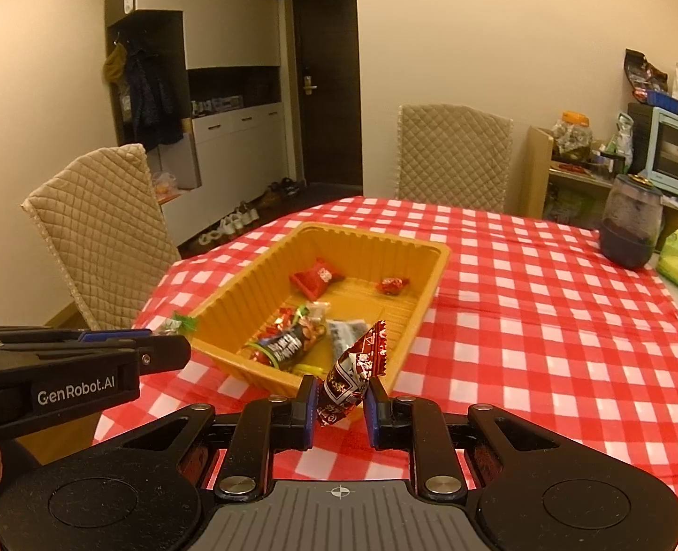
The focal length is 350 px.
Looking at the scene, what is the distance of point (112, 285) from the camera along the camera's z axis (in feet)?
2.714

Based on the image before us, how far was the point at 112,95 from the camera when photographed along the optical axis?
1697 mm

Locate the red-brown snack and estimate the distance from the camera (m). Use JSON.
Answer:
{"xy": [353, 374], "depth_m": 0.128}

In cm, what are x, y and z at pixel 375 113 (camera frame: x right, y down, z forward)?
(15.8, -72.2, 143.6)

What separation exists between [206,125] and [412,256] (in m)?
2.271

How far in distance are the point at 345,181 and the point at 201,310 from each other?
10.387 ft

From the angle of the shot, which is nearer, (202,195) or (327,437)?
(327,437)

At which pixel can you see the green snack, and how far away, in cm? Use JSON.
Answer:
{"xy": [179, 325], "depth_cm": 18.2}

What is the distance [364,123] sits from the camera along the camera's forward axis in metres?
1.480

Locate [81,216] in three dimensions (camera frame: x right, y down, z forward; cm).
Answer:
(-66.8, -16.7, 72.3)

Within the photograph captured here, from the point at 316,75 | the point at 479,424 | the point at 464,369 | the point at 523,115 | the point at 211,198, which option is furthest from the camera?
the point at 316,75

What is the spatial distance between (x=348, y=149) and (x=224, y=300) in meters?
3.054

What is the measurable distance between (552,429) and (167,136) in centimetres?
242.6

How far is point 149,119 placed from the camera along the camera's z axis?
1.796 m

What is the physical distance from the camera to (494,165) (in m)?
1.149

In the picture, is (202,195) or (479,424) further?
(202,195)

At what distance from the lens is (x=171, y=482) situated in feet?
0.168

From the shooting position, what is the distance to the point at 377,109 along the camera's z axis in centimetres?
142.2

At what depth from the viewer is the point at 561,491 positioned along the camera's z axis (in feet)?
0.149
